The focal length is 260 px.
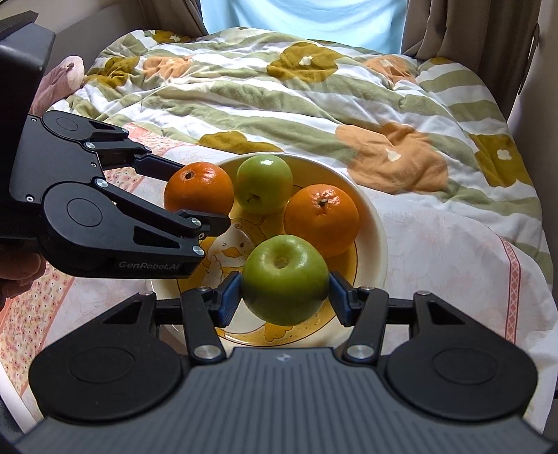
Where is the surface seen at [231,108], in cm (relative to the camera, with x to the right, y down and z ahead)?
(-14.6, -30.8, 70.3)

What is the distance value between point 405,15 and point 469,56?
391mm

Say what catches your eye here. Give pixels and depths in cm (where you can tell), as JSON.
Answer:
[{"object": "green apple", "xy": [284, 279], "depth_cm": 11.6}, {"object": "pale floral cloth", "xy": [453, 265], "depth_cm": 21.3}, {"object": "pink plush toy", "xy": [66, 75]}]

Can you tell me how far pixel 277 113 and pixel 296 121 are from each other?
68mm

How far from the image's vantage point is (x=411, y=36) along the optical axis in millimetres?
835

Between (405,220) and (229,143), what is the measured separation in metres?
0.47

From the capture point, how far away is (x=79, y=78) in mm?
735

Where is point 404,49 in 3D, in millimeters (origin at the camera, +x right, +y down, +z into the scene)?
(562, -760, 925)

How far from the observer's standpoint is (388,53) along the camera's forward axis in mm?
1064

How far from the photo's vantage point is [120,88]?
811mm

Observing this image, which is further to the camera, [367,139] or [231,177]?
[367,139]

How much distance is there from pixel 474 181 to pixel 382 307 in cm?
59.8

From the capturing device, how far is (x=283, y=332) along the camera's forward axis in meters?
0.18

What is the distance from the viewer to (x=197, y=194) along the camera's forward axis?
0.586ft

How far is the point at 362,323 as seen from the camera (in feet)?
0.23

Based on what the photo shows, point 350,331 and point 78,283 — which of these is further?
point 78,283

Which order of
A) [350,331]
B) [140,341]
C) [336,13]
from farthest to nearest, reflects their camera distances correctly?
[336,13] > [350,331] > [140,341]

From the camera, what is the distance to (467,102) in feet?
2.13
